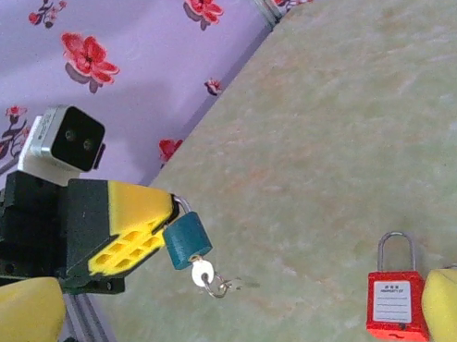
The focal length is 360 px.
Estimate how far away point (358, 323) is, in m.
0.292
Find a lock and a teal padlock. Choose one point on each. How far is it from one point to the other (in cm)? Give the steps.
Lock: at (394, 303), depth ≈ 26.4 cm
Teal padlock: at (184, 236), depth ≈ 20.7 cm
Offset in the image plane ≈ 16.0 cm
Depth offset = 26.4 - 20.7 = 5.7 cm
Straight-line distance = √(offset in the image plane² + depth offset²) = √(16.0² + 5.7²) = 17.0 cm
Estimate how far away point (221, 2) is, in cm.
81.3
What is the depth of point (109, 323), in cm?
49.5
